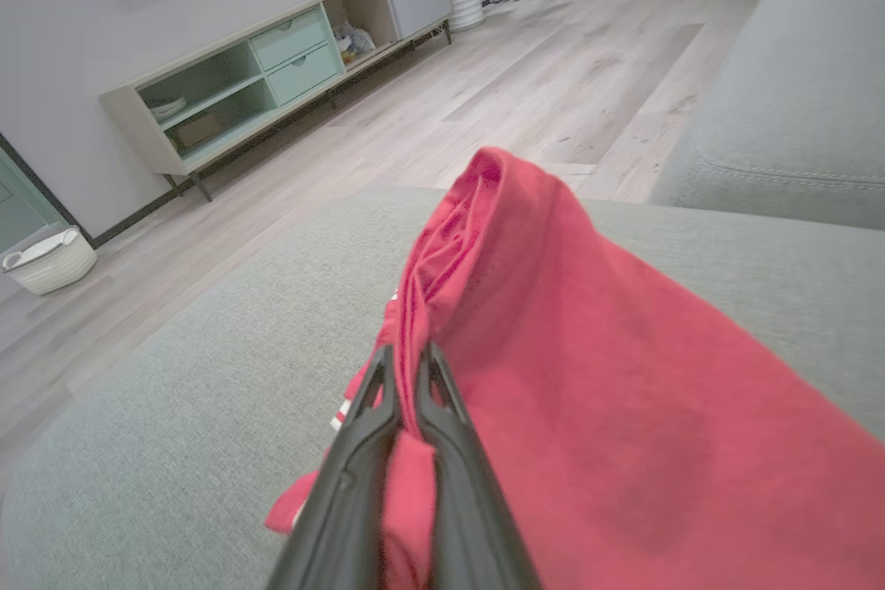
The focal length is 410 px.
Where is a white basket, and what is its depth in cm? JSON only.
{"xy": [50, 260], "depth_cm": 161.4}
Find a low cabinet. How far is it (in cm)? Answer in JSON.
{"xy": [245, 85], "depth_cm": 179.4}
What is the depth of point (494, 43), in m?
2.307
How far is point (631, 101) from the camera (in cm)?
127.1
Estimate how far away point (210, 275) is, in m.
1.294
